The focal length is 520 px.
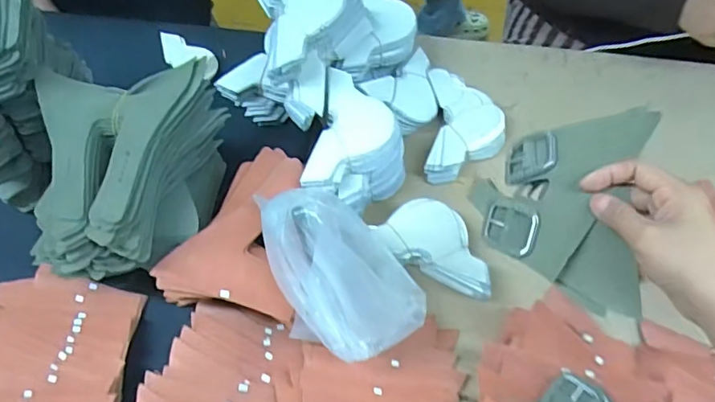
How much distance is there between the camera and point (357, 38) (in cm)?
65.8

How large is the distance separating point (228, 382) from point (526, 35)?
2.423ft

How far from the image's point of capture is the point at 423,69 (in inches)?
28.61

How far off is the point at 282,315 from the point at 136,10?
3.157 ft

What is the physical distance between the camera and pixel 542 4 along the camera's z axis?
886mm

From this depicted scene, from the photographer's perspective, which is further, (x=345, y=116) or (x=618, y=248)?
(x=345, y=116)

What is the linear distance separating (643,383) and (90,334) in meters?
0.568

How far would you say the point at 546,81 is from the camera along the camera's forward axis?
780 mm

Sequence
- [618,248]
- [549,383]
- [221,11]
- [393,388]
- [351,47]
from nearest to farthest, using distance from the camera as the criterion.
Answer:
[618,248] → [549,383] → [393,388] → [351,47] → [221,11]

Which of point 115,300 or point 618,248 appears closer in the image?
point 618,248

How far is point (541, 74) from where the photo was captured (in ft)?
2.554

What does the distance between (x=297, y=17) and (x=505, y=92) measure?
35.3 centimetres

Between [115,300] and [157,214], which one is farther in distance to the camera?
[115,300]

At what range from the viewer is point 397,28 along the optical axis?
68.7cm

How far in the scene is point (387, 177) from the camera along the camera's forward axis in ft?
2.168

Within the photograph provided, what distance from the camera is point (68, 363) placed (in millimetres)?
542

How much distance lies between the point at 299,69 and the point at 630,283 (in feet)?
1.322

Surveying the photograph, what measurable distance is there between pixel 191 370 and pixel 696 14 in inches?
28.49

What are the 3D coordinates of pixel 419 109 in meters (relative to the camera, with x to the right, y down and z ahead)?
(0.084, -0.123, 0.702)

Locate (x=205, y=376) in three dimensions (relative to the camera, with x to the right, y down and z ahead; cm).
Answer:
(-15.3, 17.6, 52.3)

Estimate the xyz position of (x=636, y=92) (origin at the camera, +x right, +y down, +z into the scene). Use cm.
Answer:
(40.9, -16.0, 76.5)

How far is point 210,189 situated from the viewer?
2.103 feet

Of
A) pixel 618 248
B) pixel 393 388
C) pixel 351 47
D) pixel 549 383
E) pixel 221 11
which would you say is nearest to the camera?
pixel 618 248
